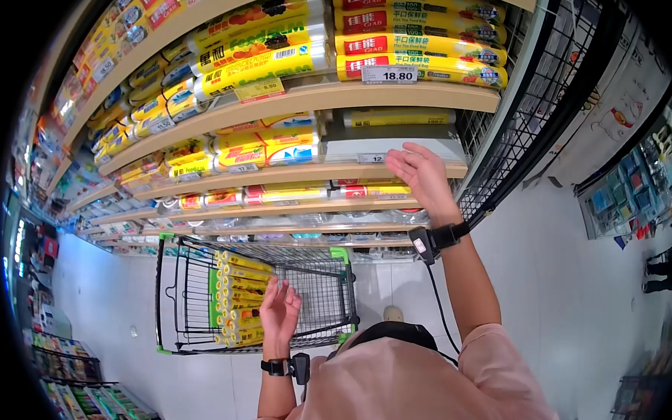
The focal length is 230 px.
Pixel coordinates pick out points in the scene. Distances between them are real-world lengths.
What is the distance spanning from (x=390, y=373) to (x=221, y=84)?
0.577m

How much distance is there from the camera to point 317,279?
110.2 cm

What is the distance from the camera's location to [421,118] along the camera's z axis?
54.9 cm

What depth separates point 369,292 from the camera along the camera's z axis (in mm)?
1456

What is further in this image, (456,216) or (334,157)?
(334,157)

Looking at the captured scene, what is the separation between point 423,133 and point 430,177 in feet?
0.858

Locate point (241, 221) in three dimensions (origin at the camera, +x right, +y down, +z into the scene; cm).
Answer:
(-44.3, 4.9, 102.2)

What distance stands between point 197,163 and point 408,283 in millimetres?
1373

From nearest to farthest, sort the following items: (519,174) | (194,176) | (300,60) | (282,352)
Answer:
(300,60) → (282,352) → (519,174) → (194,176)

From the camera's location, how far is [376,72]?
32.3cm

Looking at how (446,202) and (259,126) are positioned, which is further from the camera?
(259,126)

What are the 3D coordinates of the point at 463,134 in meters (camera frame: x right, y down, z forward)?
(0.353, -0.220, 0.554)

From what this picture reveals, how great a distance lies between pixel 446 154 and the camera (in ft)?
1.748

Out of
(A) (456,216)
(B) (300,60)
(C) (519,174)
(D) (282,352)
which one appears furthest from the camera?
(C) (519,174)

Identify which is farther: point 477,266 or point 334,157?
point 334,157

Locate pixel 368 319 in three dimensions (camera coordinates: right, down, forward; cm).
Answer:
(20.0, 70.7, 136.0)

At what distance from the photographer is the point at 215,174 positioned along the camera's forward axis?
1.956 feet

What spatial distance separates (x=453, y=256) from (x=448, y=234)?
37 mm

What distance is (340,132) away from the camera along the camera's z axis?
0.608 meters

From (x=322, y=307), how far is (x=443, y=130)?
90.6 centimetres

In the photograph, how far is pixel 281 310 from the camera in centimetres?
47.2

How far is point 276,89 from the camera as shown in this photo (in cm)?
35.6

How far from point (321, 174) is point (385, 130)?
0.768ft
